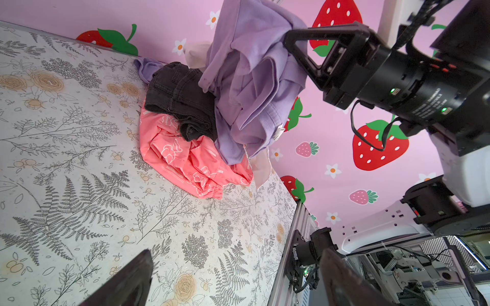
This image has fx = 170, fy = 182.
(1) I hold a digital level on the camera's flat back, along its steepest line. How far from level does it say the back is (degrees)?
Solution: approximately 62 deg
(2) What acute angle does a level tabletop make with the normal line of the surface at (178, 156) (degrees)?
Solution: approximately 68 deg
